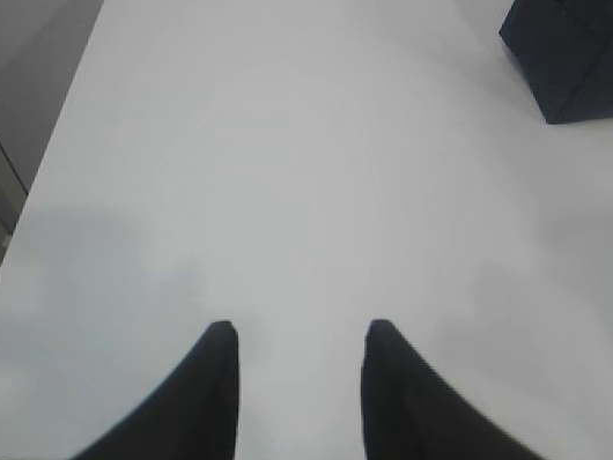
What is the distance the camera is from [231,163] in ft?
1.57

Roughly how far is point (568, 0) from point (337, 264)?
0.28 metres

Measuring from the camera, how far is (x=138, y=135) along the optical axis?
49.4cm

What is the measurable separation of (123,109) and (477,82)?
34.0 cm

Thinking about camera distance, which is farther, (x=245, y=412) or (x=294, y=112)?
(x=294, y=112)

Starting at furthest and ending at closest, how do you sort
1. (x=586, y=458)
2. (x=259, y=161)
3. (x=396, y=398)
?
(x=259, y=161) → (x=586, y=458) → (x=396, y=398)

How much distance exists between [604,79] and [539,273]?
178mm

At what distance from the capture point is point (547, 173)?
0.49m

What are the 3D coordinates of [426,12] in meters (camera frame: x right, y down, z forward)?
(0.135, -0.246, 0.641)

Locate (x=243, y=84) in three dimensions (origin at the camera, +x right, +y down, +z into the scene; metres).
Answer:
(-0.061, -0.141, 0.545)

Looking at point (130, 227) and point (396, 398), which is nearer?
point (396, 398)

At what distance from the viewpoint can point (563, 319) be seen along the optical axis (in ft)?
1.31

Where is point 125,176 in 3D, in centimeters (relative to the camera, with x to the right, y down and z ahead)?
(-14.9, -4.4, 46.3)

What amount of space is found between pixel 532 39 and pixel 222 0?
1.101 ft

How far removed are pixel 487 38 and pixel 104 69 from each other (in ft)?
1.31

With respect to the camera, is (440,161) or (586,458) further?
(440,161)

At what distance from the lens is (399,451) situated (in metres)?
0.09

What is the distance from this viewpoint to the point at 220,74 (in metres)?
0.55

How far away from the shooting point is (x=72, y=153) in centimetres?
47.7

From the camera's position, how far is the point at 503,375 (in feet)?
1.22

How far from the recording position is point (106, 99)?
0.52 m

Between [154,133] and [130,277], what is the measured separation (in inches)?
6.01

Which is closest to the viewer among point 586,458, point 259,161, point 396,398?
point 396,398
